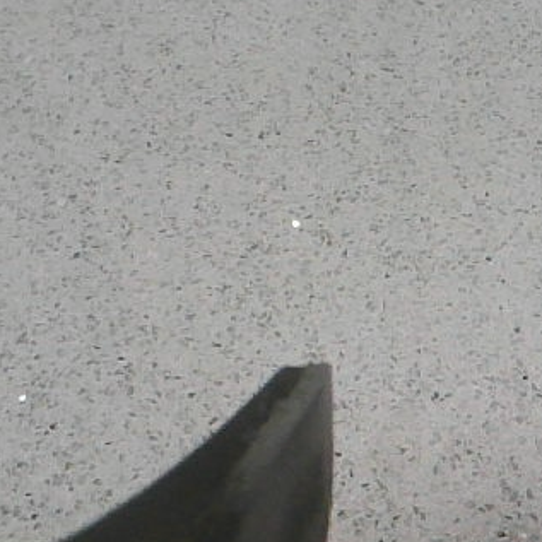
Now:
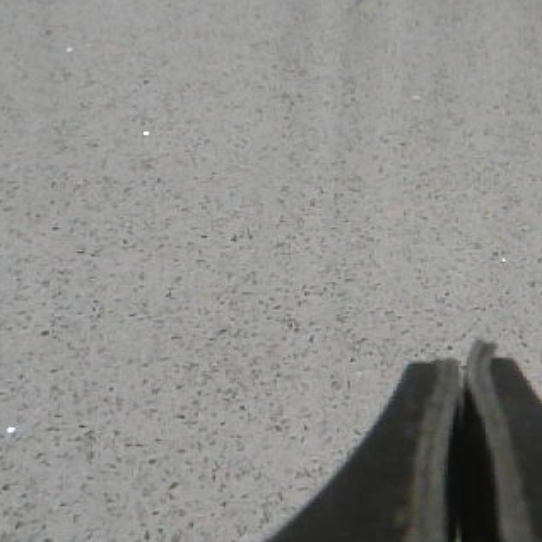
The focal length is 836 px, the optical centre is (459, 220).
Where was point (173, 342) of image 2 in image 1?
[205, 261]
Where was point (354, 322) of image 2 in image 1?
[389, 232]
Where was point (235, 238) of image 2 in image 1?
[261, 135]
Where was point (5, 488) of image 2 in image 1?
[53, 427]
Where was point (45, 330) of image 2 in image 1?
[76, 252]
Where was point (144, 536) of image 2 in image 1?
hidden
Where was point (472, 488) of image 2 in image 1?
on the gripper
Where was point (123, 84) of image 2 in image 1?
out of view
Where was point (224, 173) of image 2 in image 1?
[247, 55]
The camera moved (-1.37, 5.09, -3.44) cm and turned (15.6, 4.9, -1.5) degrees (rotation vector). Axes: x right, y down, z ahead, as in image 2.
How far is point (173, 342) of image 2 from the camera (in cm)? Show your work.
Same point in image 1: (205, 261)
Lens distortion: small
Corrected for the turn = (205, 261) rotated by (-15.6, -4.9, 1.5) degrees = (104, 495)
Parallax in y = 495 - 342 = 153 px
Pixels from centre = 495 - 220 = 275 px
Depth = (focal length * move down - pixels from centre * move ahead) / parallax = (836 * 5.09 - 275 * (-3.44)) / 153 = (4255.24 - (-946)) / 153 = 5201.24 / 153 = 34.0 cm
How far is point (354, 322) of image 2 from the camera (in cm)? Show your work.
Same point in image 1: (389, 232)
Lens distortion: small
Corrected for the turn = (389, 232) rotated by (-15.6, -4.9, 1.5) degrees = (308, 465)
Parallax in y = 465 - 322 = 143 px
Pixels from centre = 465 - 220 = 245 px
Depth = (focal length * move down - pixels from centre * move ahead) / parallax = (836 * 5.09 - 245 * (-3.44)) / 143 = (4255.24 - (-842.8)) / 143 = 5098.04 / 143 = 35.7 cm
